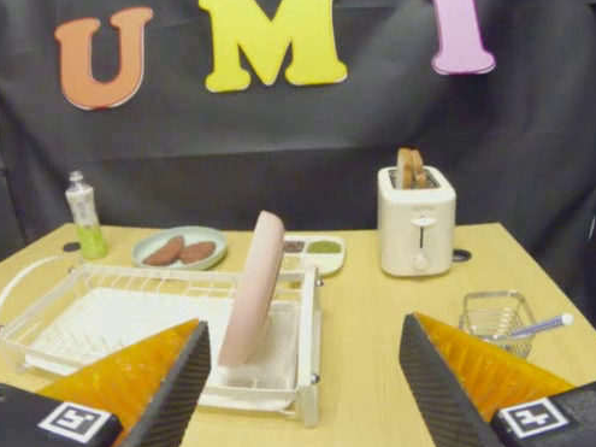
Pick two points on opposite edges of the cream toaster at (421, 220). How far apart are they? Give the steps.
Real span ≈ 12.6 cm
Endpoints: (378, 222), (454, 219)
Span in pixels = √((454 - 378)² + (222 - 219)²) = 76 px
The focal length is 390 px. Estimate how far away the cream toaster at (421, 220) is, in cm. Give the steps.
Distance from the camera = focal length · real span / span in pixels = 390 · 12.6 / 76 = 64.7 cm
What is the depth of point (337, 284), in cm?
63.0
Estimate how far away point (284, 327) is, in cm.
49.9
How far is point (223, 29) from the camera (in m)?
0.88
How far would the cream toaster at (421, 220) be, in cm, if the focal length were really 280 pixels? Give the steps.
Distance from the camera = focal length · real span / span in pixels = 280 · 12.6 / 76 = 46.4 cm
